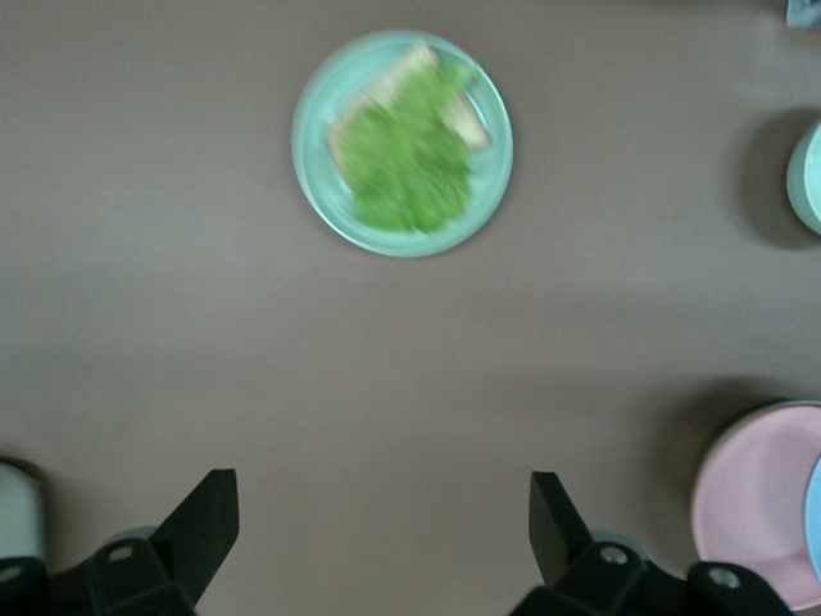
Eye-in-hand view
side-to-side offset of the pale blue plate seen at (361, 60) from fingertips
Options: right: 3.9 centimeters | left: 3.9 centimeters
left: 3.9 centimeters

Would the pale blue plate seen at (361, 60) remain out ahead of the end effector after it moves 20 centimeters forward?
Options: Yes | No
Yes

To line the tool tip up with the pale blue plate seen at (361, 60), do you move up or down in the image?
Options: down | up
up

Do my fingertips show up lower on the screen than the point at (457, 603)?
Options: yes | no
no

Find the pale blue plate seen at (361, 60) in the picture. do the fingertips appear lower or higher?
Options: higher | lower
lower

